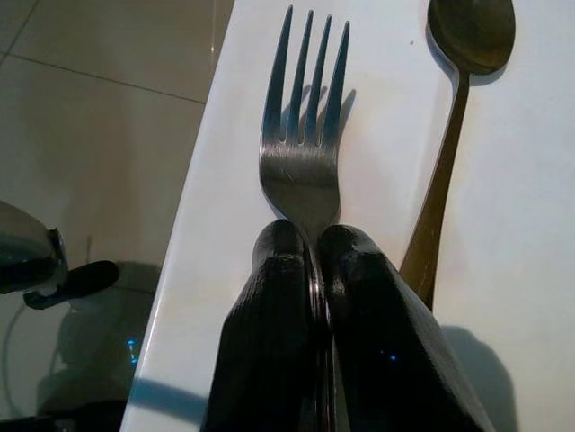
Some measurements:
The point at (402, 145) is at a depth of 12 centimetres.
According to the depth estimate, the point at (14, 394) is 68 centimetres from the camera.
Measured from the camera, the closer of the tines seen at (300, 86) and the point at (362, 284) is the point at (362, 284).
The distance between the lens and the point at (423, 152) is 12 centimetres.
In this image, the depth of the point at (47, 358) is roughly 71 centimetres.
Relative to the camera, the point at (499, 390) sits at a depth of 10 centimetres.
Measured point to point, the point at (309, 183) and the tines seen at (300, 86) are 3 centimetres apart.
